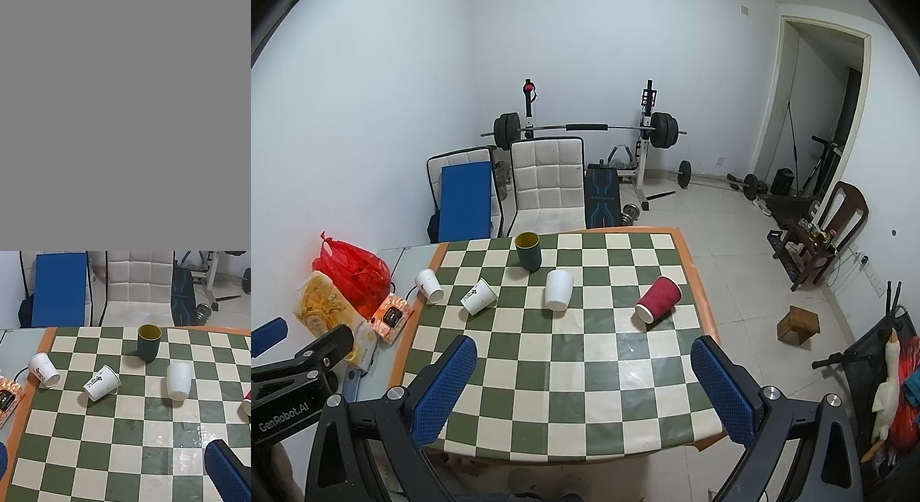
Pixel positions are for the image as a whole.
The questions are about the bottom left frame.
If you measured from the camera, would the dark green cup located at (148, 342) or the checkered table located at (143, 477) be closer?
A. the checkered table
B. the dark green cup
A.
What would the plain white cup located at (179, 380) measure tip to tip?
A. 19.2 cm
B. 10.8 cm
B.
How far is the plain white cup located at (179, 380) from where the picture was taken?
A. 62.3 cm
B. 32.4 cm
A.
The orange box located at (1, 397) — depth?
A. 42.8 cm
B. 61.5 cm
B.
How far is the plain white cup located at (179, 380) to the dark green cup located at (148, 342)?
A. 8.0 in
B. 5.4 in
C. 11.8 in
B.
